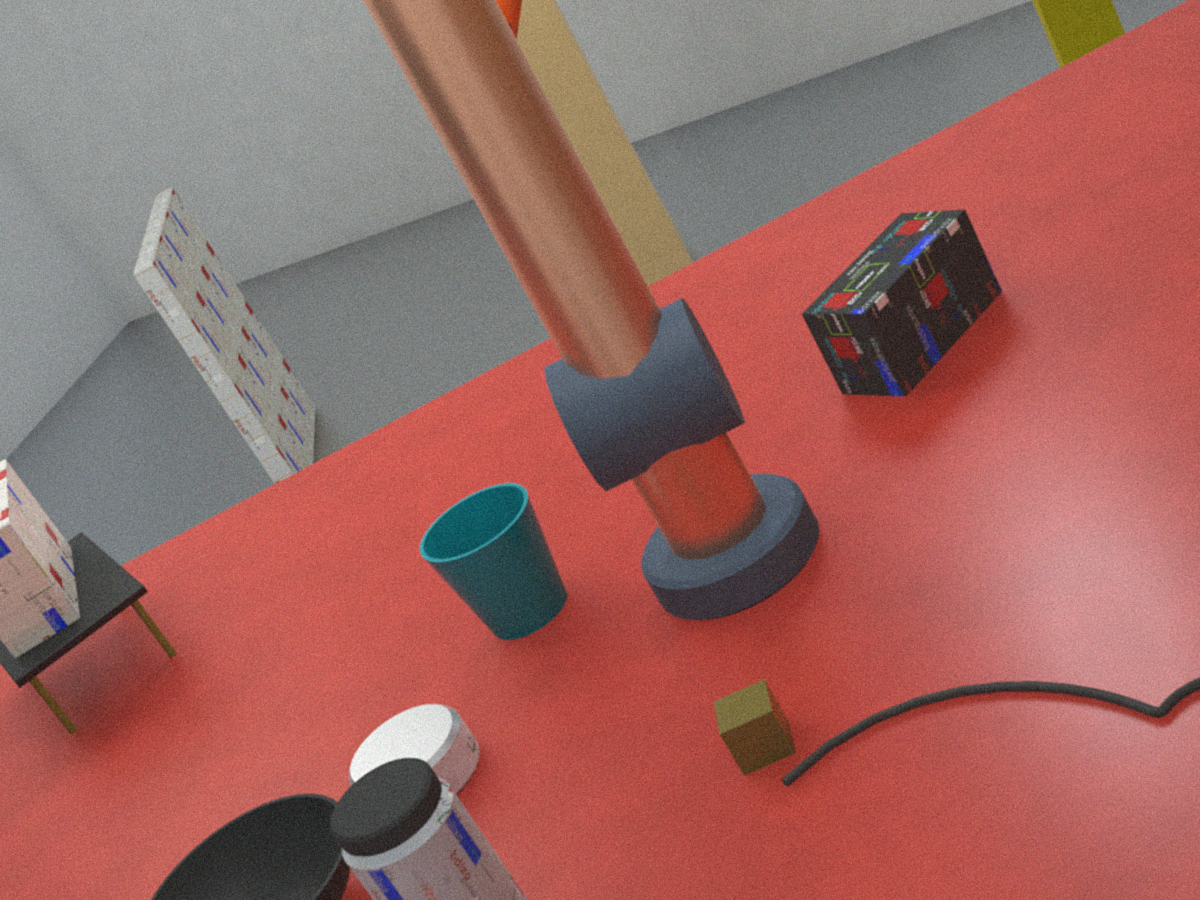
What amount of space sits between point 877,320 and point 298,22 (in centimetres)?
369.9

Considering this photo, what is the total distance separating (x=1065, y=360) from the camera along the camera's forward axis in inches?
54.52

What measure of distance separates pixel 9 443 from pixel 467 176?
13.653 ft

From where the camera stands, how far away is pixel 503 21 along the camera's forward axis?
121.0 cm

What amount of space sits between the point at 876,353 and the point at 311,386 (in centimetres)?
314.2

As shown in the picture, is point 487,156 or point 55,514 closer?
point 487,156

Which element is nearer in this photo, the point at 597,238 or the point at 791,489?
the point at 597,238

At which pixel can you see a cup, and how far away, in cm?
[501, 568], 139.3 cm

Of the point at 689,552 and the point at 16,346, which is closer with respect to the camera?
the point at 689,552

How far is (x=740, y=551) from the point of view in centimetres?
131.2

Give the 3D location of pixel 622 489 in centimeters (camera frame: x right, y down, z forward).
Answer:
(1.7, 3.1, 154.5)

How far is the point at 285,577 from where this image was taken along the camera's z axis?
1711 mm

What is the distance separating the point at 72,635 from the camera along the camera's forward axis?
162.9cm

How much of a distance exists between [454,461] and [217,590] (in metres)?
0.240

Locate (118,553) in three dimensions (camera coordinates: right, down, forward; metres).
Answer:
(-1.013, 0.218, 4.190)

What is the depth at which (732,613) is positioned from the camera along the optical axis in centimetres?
131.7

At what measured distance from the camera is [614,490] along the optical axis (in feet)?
5.086

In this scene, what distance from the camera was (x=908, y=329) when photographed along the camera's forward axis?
144.8cm
